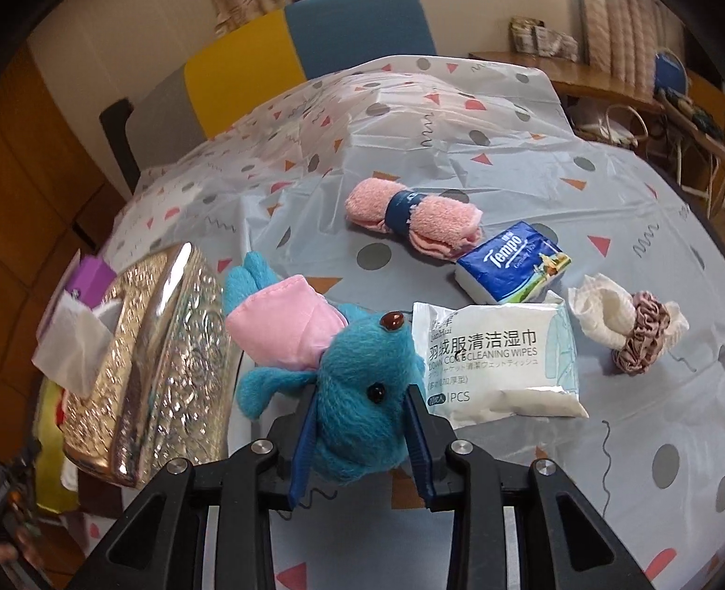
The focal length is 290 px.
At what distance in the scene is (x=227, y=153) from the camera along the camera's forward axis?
2.026ft

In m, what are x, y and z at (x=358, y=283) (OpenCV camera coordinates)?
(-0.003, -0.010, 0.238)

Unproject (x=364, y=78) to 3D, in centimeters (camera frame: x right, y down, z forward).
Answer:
(0.5, -43.7, 46.0)

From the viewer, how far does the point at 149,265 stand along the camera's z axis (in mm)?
170

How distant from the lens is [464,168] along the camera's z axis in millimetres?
290

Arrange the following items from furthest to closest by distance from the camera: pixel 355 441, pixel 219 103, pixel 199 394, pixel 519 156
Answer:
pixel 219 103 → pixel 519 156 → pixel 199 394 → pixel 355 441

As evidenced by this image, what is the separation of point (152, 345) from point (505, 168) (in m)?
0.362

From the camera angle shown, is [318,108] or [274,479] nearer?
[274,479]

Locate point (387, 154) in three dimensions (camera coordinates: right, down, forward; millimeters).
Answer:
(29, -161, 300)

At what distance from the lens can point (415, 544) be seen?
114mm

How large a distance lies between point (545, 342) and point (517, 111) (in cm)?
41.6

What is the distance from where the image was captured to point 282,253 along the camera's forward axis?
0.887 ft

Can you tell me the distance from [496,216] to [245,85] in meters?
0.848

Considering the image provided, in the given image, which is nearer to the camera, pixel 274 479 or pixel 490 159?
pixel 274 479

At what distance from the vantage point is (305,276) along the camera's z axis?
0.852 feet

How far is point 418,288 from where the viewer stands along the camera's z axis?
21.9 centimetres

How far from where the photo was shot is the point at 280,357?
11.8 cm

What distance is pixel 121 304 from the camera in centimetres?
14.8

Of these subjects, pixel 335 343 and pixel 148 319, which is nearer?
pixel 335 343

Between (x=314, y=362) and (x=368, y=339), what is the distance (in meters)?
0.027

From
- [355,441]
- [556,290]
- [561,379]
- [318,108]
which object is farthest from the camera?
[318,108]

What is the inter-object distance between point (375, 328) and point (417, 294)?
0.388ft

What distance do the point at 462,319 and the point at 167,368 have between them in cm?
17.3
